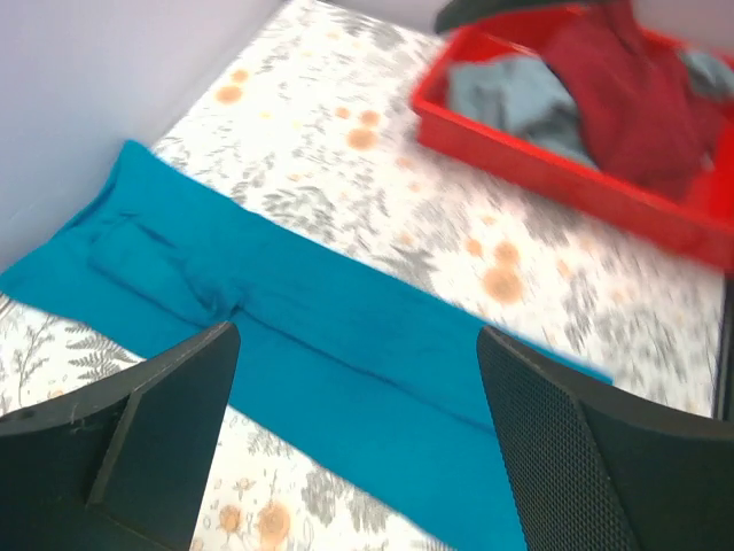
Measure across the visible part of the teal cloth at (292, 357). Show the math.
Actual size ≈ 19.9 cm
Opposite edges: (257, 421), (349, 258)
Size in the image = √((349 − 257)² + (421 − 258)²) = 187 px
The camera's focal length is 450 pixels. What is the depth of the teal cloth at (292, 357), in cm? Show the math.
Distance = focal length × actual size ÷ size in the image = 450 × 19.9 ÷ 187 = 47.9 cm
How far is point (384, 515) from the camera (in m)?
0.397
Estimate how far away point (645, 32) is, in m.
0.598
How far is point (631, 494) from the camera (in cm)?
6.5
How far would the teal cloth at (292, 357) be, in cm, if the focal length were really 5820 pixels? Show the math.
Distance = focal length × actual size ÷ size in the image = 5820 × 19.9 ÷ 187 = 619.3 cm
